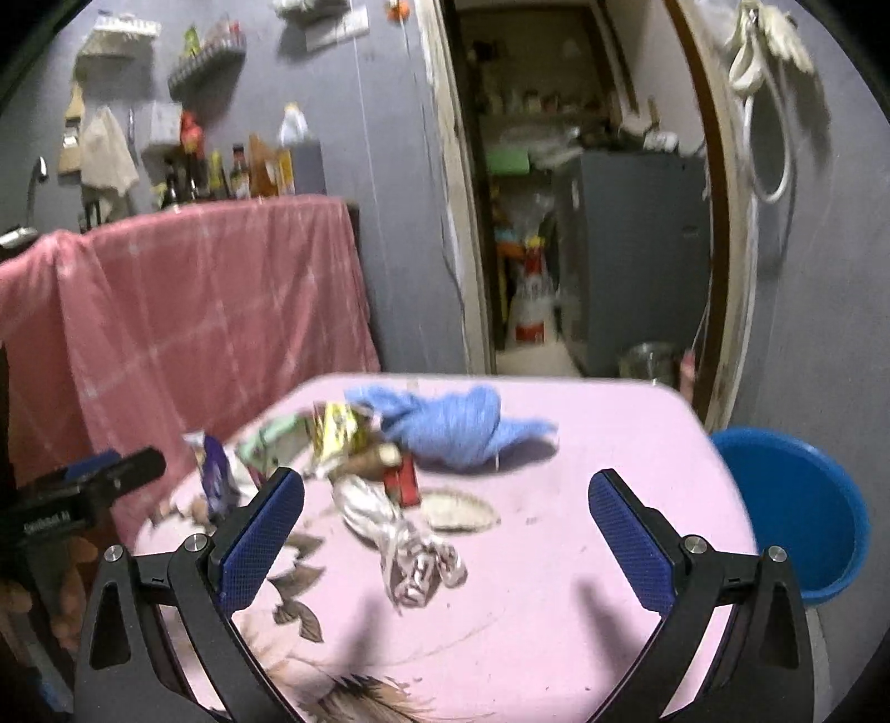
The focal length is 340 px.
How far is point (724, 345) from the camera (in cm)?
68.7
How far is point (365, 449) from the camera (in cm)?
26.6
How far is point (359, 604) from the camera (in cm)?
14.7
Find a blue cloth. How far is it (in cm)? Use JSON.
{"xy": [451, 423], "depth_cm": 22.8}
